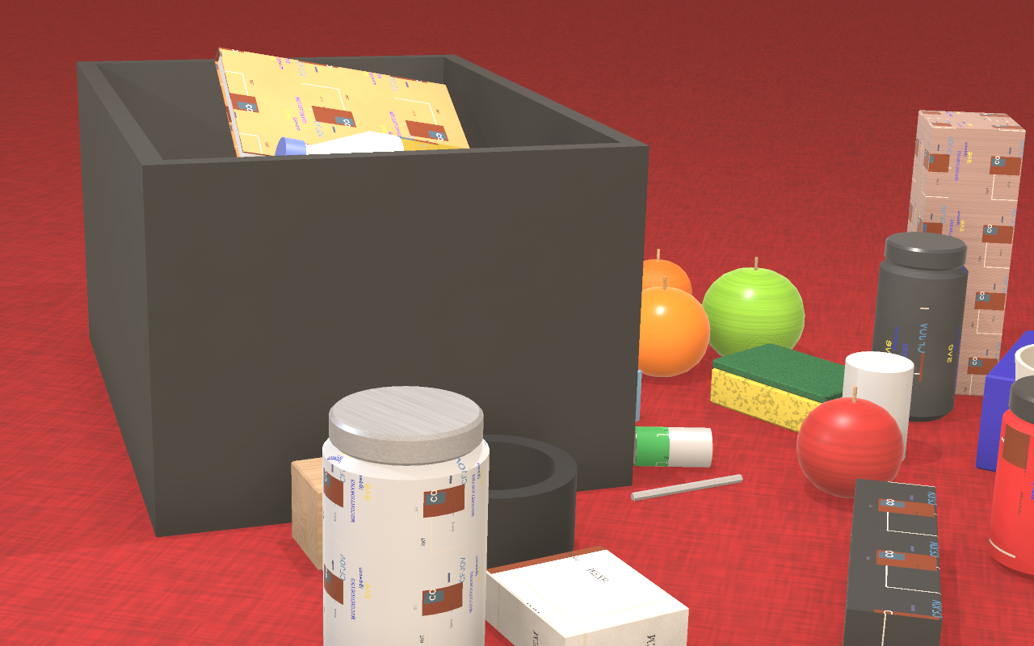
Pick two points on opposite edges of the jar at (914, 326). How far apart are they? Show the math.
Real span ≈ 6.0 cm
Endpoints: (875, 322), (962, 331)
Apparent span = √((962 − 875)² + (331 − 322)²) = 87 px
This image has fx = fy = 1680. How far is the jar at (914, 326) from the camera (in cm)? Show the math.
Depth = focal length × real span / apparent span = 1680 × 6.0 / 87 = 115.9 cm
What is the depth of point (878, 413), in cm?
104.6
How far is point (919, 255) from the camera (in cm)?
116.6
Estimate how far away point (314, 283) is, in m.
0.965
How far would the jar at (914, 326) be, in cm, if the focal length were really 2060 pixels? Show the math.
Depth = focal length × real span / apparent span = 2060 × 6.0 / 87 = 142.1 cm
